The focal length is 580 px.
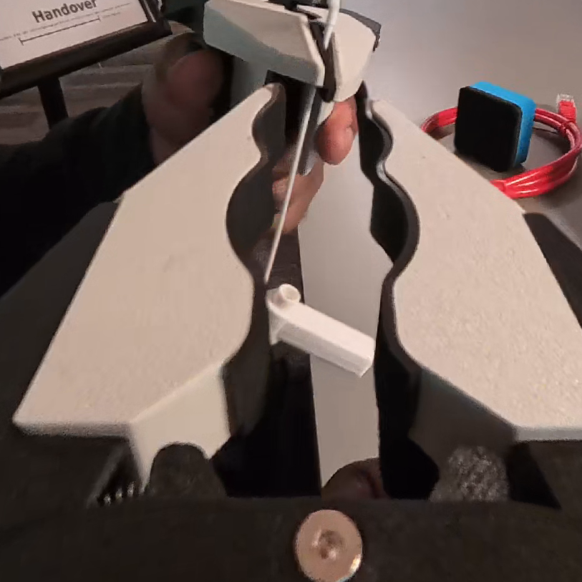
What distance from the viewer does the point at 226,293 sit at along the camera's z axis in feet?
0.27

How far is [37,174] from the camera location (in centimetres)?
32.9

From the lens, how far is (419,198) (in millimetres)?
97

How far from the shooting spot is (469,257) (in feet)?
0.28

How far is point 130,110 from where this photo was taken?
30.7 centimetres

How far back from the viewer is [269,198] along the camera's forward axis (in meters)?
0.11

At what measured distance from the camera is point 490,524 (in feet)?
0.19

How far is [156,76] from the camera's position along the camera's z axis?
25.7cm

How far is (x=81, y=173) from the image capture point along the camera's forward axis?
32.3cm
